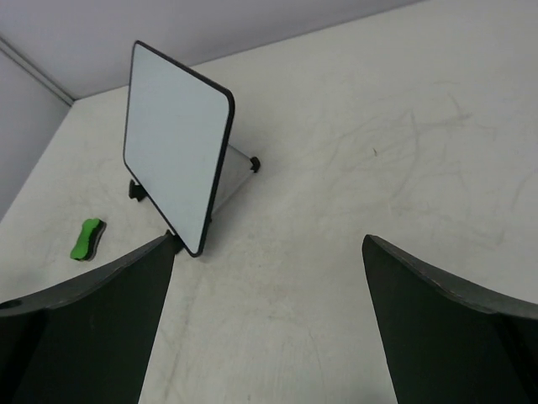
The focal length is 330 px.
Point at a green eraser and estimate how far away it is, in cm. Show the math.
Location: (85, 250)
Edge pixels: (80, 260), (97, 219)
Apparent span = sqrt((97 - 80)^2 + (260 - 219)^2) = 44 px
True span ≈ 7.2 cm
Depth = focal length * true span / apparent span = 330 * 7.2 / 44 = 54.0 cm
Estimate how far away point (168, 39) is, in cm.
67.6
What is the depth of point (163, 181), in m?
0.471
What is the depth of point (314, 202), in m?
0.410
